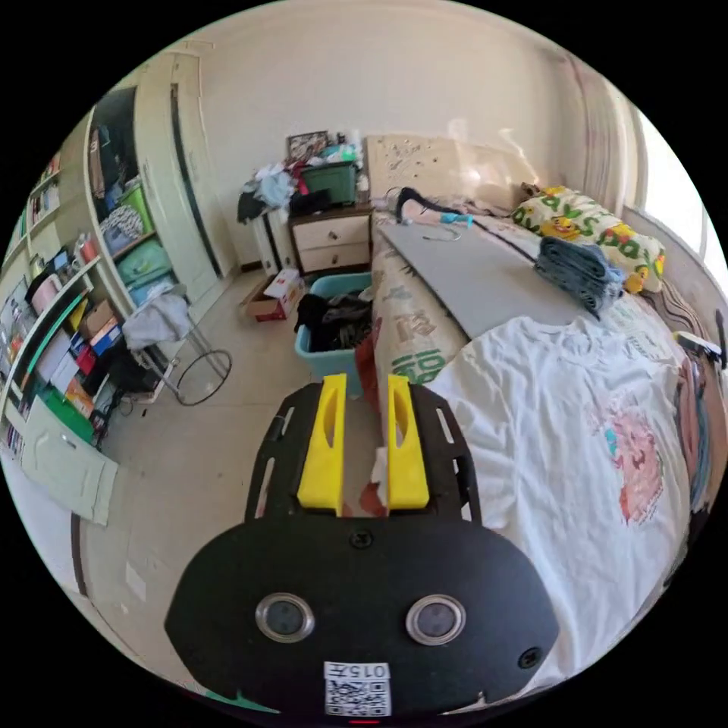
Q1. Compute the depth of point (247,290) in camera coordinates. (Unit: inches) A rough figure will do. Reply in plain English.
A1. About 63 inches.

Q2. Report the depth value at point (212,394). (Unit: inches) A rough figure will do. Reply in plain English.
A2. It's 36 inches away.

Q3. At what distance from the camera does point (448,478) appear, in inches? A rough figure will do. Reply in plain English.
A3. Its depth is about 3 inches.

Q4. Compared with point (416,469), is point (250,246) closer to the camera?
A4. No

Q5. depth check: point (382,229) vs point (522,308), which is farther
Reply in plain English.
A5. Point (382,229).

